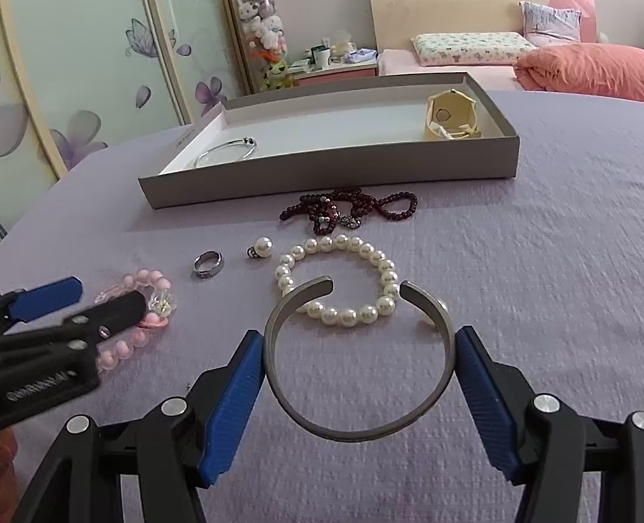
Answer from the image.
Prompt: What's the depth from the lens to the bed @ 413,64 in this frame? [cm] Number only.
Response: 152.3

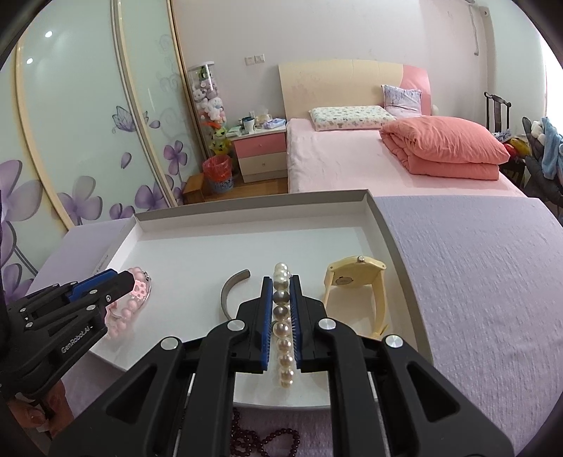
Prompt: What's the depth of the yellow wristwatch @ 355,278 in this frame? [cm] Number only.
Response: 15.6

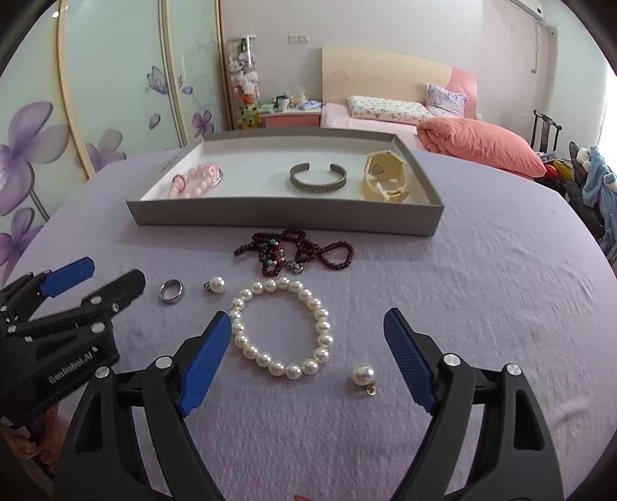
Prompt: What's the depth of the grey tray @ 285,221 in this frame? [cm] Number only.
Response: 20.0

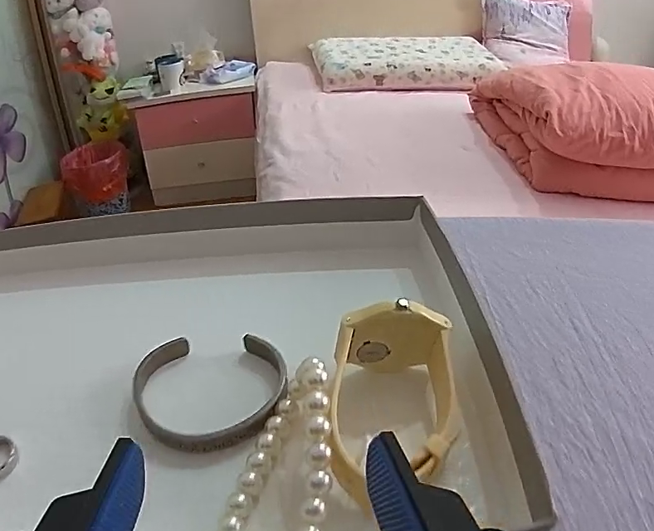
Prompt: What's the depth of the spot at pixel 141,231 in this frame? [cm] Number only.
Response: 28.6

